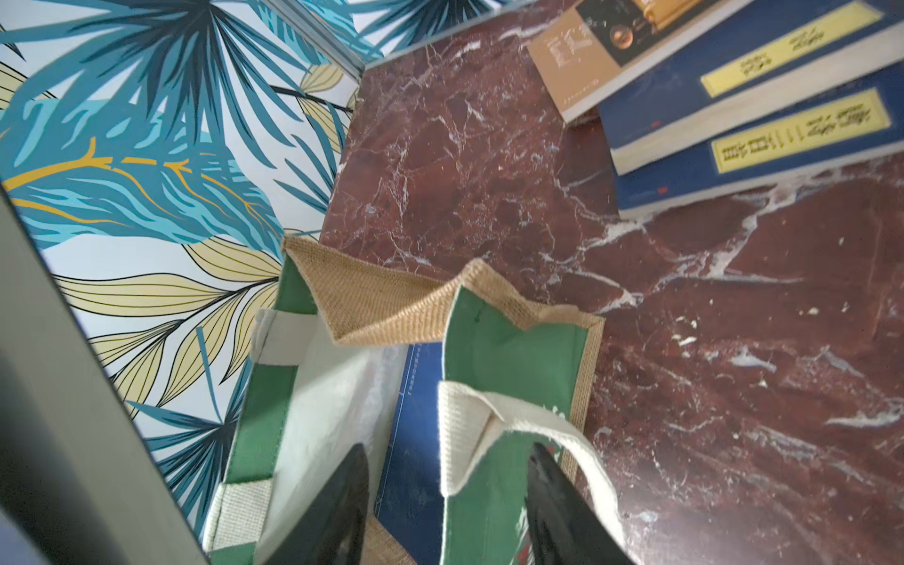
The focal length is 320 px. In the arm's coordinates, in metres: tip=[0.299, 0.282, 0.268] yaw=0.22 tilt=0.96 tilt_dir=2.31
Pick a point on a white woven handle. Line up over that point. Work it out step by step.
White woven handle: at (478, 416)
Spot straight below the gripper: (606, 416)
Error right in the image ≈ -0.008 m
Error up in the image ≈ 0.009 m
Image right, in the arm's axes = (cos(yaw), sin(yaw)) = (cos(0.22), sin(0.22)) = (0.976, 0.218)
Image up, in the arm's axes = (-sin(yaw), cos(yaw)) = (-0.218, 0.976)
Move = error right * image right + error up * image up = -0.008 * (0.976, 0.218) + 0.009 * (-0.218, 0.976) = (-0.010, 0.007) m
Target = tip + move = (0.299, 0.282) + (-0.010, 0.007) = (0.289, 0.289) m
Length of the move = sqrt((-0.010)^2 + 0.007^2) = 0.012 m
Lined up before the move (within 0.02 m)? 0.012 < 0.02, so yes
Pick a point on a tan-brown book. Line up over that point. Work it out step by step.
Tan-brown book: at (607, 40)
Spot straight below the gripper: (606, 416)
Error right in the image ≈ 0.060 m
Error up in the image ≈ 0.356 m
Image right, in the arm's axes = (cos(yaw), sin(yaw)) = (cos(0.22), sin(0.22)) = (0.976, 0.218)
Image up, in the arm's axes = (-sin(yaw), cos(yaw)) = (-0.218, 0.976)
Move = error right * image right + error up * image up = 0.060 * (0.976, 0.218) + 0.356 * (-0.218, 0.976) = (-0.019, 0.361) m
Target = tip + move = (0.299, 0.282) + (-0.019, 0.361) = (0.280, 0.643) m
Length of the move = sqrt((-0.019)^2 + 0.361^2) = 0.361 m
Lined up before the move (within 0.02 m)? 0.361 >= 0.02, so no
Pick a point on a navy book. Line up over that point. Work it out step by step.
Navy book: at (786, 50)
Spot straight below the gripper: (606, 416)
Error right in the image ≈ 0.171 m
Error up in the image ≈ 0.251 m
Image right, in the arm's axes = (cos(yaw), sin(yaw)) = (cos(0.22), sin(0.22)) = (0.976, 0.218)
Image up, in the arm's axes = (-sin(yaw), cos(yaw)) = (-0.218, 0.976)
Move = error right * image right + error up * image up = 0.171 * (0.976, 0.218) + 0.251 * (-0.218, 0.976) = (0.112, 0.282) m
Target = tip + move = (0.299, 0.282) + (0.112, 0.282) = (0.411, 0.564) m
Length of the move = sqrt(0.112^2 + 0.282^2) = 0.303 m
Lined up before the move (within 0.02 m)? 0.303 >= 0.02, so no
